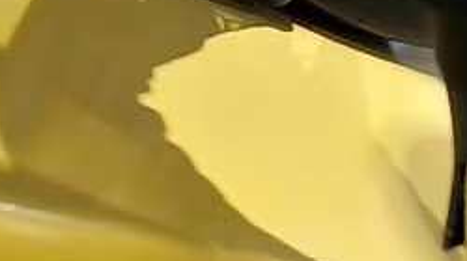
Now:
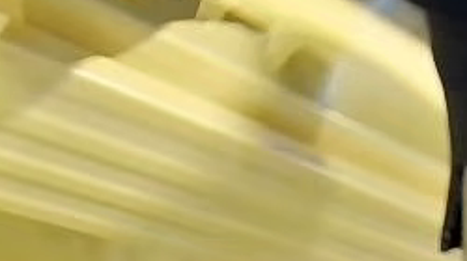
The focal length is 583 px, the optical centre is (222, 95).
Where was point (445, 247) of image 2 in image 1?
on the gripper
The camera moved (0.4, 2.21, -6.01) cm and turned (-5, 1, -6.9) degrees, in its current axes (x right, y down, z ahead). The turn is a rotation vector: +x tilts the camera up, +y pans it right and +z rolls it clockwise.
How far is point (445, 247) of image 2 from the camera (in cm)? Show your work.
In image 1: it moves with the camera, so can't triangulate
Estimated depth ≈ 9.3 cm
